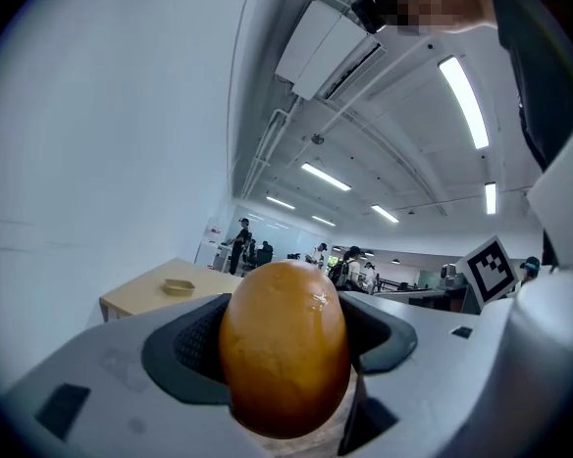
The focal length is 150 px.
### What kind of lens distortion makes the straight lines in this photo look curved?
Wide-angle, fisheye-like distortion

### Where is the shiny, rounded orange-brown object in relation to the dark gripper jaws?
Between them

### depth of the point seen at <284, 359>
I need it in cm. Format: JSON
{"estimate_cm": 7}

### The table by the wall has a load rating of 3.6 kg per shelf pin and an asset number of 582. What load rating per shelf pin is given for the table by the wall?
3.6 kg

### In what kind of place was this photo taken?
It was taken in a large indoor workspace with white walls and a white ceiling with exposed pipes.

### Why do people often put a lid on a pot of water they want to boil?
The lid traps heat, so the water boils faster.

